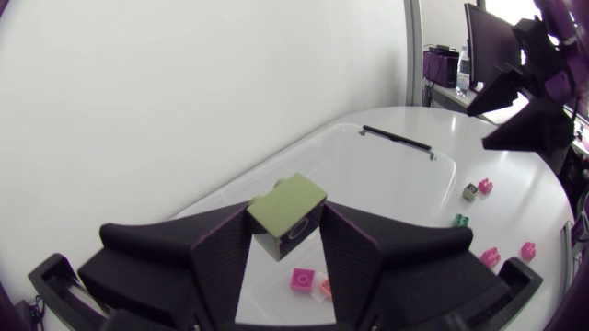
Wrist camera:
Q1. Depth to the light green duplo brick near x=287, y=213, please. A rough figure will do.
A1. roughly 4 inches

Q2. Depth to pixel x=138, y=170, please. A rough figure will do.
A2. roughly 14 inches

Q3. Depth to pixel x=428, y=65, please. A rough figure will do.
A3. roughly 40 inches

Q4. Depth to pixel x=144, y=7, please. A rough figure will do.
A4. roughly 10 inches

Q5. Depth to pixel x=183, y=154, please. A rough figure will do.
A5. roughly 17 inches

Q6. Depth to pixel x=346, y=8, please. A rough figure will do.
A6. roughly 26 inches

